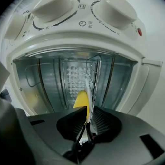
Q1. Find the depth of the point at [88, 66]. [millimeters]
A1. About 268 mm

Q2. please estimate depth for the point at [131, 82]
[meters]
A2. About 0.063 m

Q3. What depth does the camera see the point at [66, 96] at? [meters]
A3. About 0.347 m

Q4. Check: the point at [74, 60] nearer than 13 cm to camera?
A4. No

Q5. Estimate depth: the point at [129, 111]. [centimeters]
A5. About 7.8 cm

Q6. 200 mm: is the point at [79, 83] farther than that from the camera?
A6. Yes

